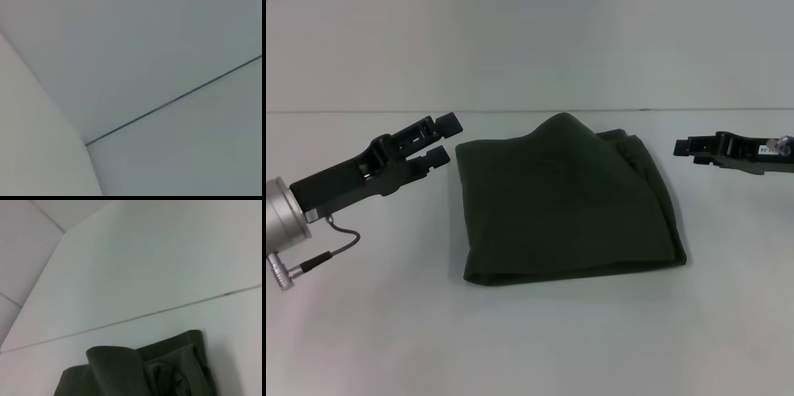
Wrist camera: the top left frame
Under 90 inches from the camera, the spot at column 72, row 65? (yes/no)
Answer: Yes
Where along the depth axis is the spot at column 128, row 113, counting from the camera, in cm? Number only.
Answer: 122.6
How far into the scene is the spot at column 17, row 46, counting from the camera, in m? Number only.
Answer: 1.048
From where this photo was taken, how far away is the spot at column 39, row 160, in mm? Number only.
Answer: 848
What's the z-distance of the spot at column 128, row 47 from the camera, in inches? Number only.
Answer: 44.2
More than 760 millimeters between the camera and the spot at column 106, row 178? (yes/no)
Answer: Yes
